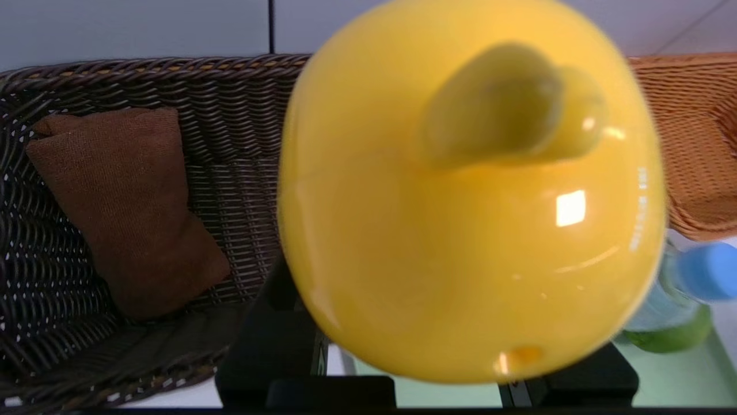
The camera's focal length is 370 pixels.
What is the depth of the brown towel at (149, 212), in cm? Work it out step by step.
True size ~ 13.3 cm
Opposite edges: (91, 115), (198, 295)
Size in pixels = sqrt((198 - 91)**2 + (295 - 115)**2) = 209 px
Distance = focal length * true size / size in pixels = 370 * 13.3 / 209 = 23.5 cm
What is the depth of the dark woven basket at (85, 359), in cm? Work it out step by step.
True size ~ 20.5 cm
Opposite edges: (153, 59), (153, 393)
Size in pixels = 393 - 59 = 334 px
Distance = focal length * true size / size in pixels = 370 * 20.5 / 334 = 22.7 cm
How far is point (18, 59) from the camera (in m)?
0.227
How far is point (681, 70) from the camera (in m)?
0.419
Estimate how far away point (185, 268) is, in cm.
24.8
